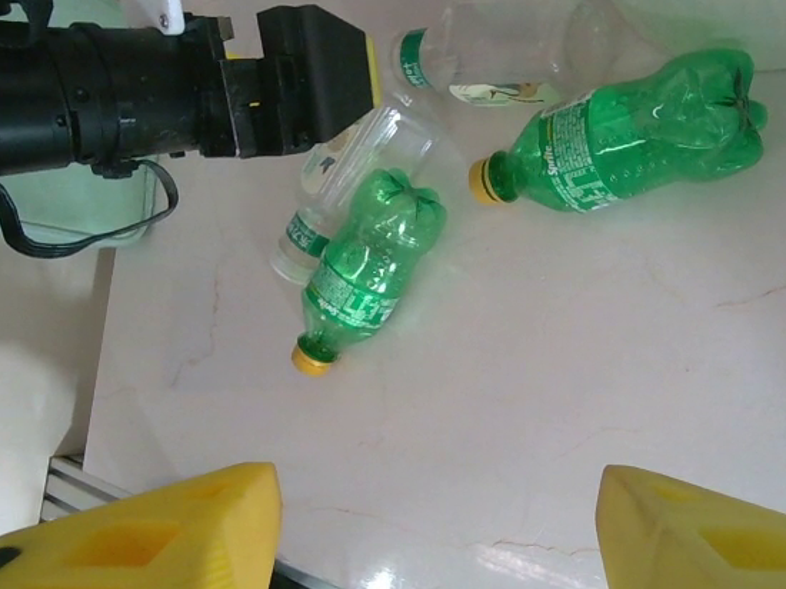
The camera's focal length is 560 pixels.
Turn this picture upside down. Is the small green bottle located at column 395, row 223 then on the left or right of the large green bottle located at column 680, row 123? right
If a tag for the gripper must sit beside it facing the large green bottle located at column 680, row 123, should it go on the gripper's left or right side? right
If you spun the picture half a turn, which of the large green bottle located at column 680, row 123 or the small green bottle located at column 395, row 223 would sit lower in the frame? the large green bottle
